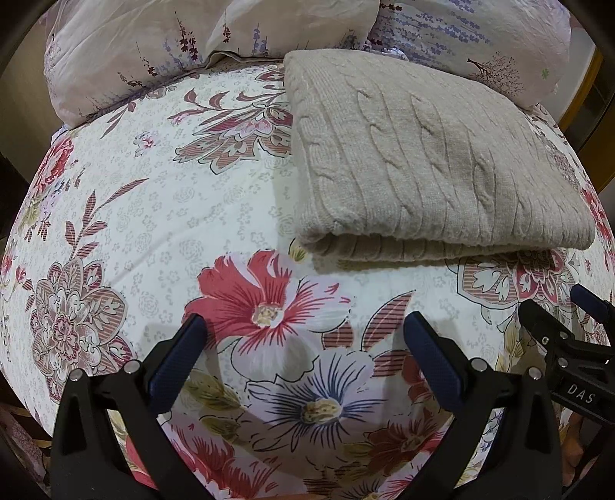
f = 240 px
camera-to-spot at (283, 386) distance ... 9 centimeters.
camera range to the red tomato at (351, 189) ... No red tomato in view.
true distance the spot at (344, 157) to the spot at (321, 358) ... 8 centimeters.
